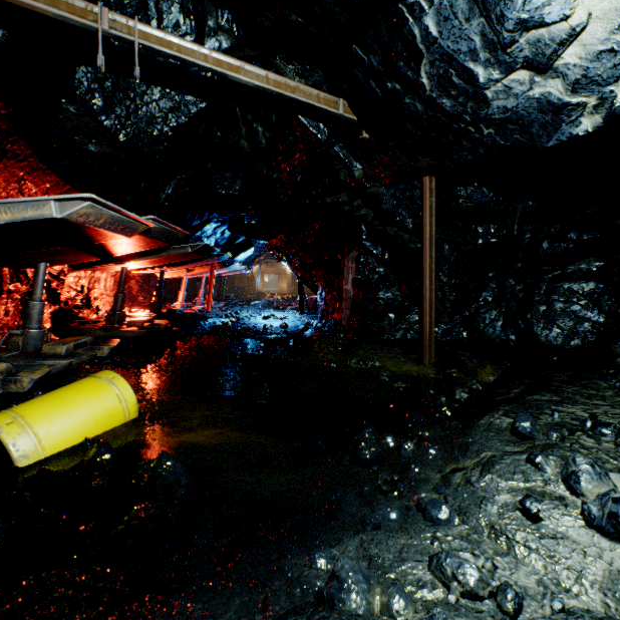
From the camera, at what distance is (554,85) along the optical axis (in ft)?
8.10

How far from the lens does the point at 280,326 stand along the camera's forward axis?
34.0 feet

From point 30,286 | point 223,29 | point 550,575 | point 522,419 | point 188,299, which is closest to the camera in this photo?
point 550,575

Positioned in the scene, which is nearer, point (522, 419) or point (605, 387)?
point (522, 419)

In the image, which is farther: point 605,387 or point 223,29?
point 223,29

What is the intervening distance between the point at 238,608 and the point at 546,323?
775 centimetres

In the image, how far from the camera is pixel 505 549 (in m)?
1.90

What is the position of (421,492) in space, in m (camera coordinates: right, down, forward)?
(0.87, 1.42, 2.53)

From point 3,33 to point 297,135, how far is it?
4191mm

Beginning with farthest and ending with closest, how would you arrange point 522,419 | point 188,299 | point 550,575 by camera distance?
point 188,299 → point 522,419 → point 550,575

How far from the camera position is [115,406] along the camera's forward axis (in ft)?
11.8

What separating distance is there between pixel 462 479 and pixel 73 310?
1075cm

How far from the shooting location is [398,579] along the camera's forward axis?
1.69 meters

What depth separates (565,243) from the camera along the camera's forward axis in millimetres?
6459

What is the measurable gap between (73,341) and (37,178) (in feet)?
11.3

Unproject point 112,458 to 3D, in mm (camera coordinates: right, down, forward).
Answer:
(-1738, 1304, 2829)

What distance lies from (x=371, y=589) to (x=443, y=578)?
400mm

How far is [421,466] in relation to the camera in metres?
2.89

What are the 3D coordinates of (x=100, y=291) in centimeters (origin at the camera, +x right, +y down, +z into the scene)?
(-727, -66, 1108)

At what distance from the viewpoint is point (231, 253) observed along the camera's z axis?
12.6 metres

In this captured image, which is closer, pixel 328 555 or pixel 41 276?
pixel 328 555

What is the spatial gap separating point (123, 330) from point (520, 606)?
26.4ft

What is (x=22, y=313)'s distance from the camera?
25.9ft
